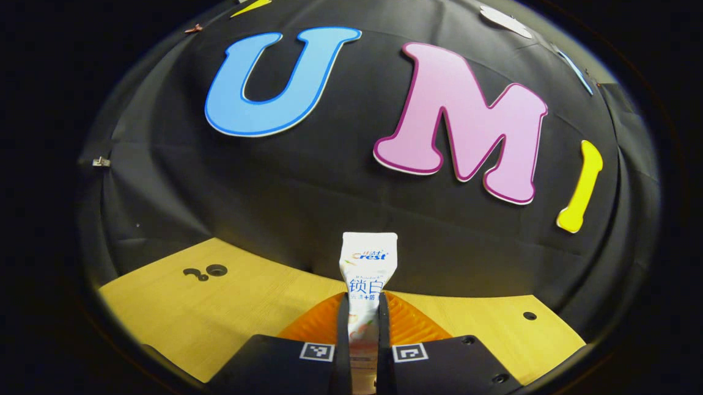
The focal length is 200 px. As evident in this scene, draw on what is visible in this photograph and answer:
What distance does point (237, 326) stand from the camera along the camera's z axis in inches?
8.31

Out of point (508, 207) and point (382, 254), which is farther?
point (508, 207)

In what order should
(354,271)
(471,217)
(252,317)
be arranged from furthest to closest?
(471,217) > (252,317) > (354,271)

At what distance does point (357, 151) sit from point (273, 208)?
0.711 feet

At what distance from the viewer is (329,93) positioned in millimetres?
291

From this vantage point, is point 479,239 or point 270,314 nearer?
point 270,314

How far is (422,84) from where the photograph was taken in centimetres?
26.0

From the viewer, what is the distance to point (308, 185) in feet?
1.169

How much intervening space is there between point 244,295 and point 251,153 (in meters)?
0.320

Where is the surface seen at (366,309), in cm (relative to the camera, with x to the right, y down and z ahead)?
(0.9, 8.5, 11.0)

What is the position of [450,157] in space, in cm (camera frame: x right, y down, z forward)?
(16.5, -8.0, 29.3)

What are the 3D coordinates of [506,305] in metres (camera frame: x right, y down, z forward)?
(0.424, 0.338, 0.329)

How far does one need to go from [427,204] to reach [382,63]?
0.304 meters

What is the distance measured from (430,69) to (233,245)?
2.147 ft

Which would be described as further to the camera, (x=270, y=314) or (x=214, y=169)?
(x=214, y=169)

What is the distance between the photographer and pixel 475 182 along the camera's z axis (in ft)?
0.984

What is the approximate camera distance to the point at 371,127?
30.2cm

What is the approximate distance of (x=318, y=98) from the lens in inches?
11.43

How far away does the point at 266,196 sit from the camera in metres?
0.380

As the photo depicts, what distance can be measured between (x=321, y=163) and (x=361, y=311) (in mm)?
281

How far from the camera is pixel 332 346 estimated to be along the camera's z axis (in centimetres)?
6.1

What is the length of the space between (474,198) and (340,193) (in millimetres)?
250

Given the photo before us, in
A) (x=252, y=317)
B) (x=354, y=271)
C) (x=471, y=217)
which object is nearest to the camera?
(x=354, y=271)
